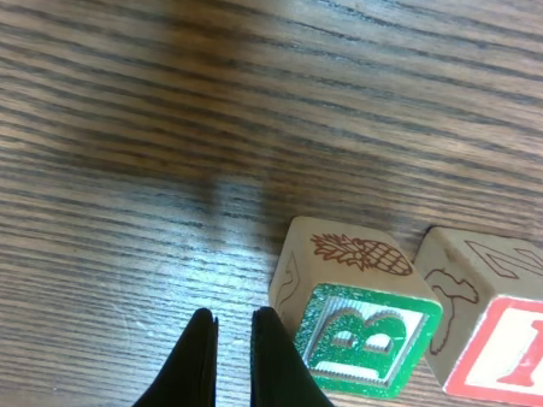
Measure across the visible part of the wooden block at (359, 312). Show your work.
True size ~ 4.0 cm
Edge pixels: (272, 283), (431, 336)
Size in the image = sqrt((431 - 272)**2 + (336 - 283)**2) = 168 px
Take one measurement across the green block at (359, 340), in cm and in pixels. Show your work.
True size ~ 3.0 cm
Edge pixels: (297, 330), (423, 352)
Size in the image = sqrt((423 - 297)**2 + (352 - 330)**2) = 128 px
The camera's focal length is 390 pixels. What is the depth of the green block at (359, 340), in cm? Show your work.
Depth = focal length * true size / size in the image = 390 * 3.0 / 128 = 9.1 cm
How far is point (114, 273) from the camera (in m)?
0.12
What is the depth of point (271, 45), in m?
0.09
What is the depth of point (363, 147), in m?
0.10
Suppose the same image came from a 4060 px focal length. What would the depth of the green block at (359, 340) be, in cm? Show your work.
Depth = focal length * true size / size in the image = 4060 * 3.0 / 128 = 95.2 cm
